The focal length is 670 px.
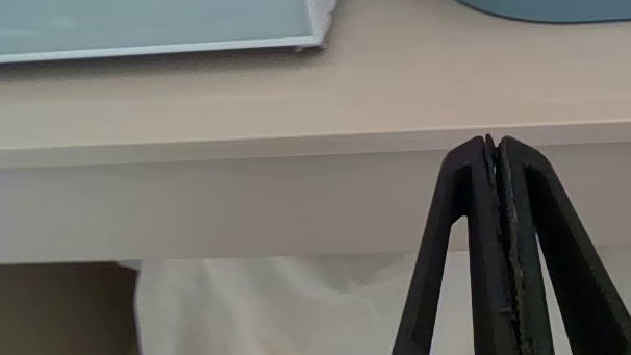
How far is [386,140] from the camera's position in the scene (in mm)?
379

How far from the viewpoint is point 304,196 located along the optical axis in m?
0.418

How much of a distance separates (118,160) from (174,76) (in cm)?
7.5

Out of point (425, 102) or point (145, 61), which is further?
point (145, 61)

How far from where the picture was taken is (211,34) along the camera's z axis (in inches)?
17.80

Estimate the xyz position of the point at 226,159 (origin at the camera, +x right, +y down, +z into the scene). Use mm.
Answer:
(-49, -10, 409)

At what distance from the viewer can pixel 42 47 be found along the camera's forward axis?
1.578 feet

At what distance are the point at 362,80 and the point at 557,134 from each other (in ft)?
0.424

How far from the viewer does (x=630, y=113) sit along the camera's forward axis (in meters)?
0.349

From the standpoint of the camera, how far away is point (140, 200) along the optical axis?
444mm

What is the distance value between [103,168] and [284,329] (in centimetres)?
28.1

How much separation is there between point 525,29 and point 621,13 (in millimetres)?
65

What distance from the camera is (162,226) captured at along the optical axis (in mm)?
456

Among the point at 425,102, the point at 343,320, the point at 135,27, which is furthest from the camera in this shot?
the point at 343,320

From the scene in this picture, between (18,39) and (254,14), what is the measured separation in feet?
0.523

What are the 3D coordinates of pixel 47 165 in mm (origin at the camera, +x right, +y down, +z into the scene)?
(-155, -7, 434)

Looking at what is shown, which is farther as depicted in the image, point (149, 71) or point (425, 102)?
point (149, 71)

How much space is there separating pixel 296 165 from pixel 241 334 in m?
0.310

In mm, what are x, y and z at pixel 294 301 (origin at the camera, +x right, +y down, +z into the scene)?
(-17, 113, 628)

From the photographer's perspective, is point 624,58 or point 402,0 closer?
point 624,58

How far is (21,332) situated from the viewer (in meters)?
0.754

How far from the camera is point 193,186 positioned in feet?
1.404

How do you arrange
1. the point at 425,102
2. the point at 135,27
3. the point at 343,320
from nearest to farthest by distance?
the point at 425,102, the point at 135,27, the point at 343,320
